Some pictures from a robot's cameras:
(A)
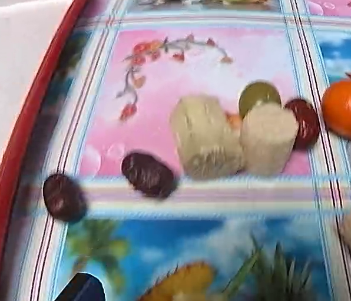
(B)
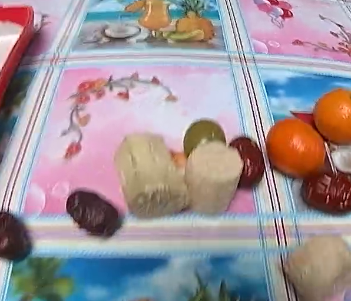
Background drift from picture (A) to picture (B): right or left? left
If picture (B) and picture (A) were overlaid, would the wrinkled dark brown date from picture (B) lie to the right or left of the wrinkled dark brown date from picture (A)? left
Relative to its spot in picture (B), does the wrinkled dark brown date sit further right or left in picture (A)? right
